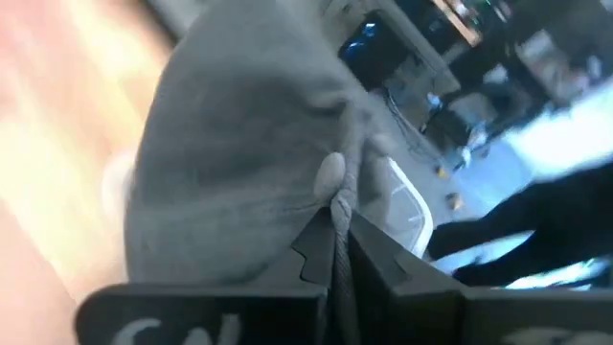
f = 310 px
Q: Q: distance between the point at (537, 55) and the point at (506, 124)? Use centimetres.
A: Approx. 65.4 cm.
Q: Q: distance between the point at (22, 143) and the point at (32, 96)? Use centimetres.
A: Approx. 5.6 cm.
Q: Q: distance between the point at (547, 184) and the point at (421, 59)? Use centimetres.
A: Approx. 161.8 cm.
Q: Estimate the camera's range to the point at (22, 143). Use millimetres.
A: Approx. 274 mm.
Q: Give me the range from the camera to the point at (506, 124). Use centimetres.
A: Approx. 292.3 cm.
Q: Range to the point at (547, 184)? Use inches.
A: Approx. 61.5 in.
